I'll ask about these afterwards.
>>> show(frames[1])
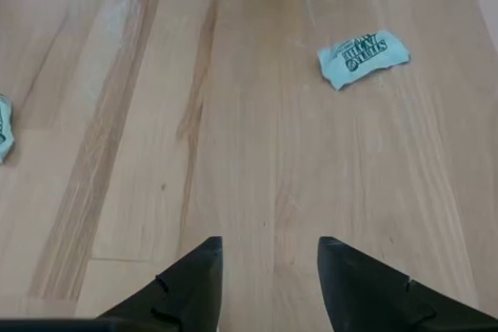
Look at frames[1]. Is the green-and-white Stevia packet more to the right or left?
Right.
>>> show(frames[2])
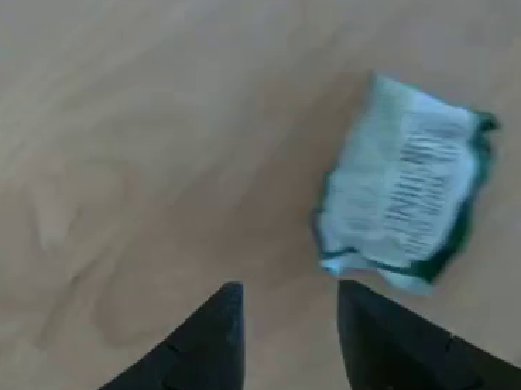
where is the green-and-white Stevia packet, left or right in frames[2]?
Right.
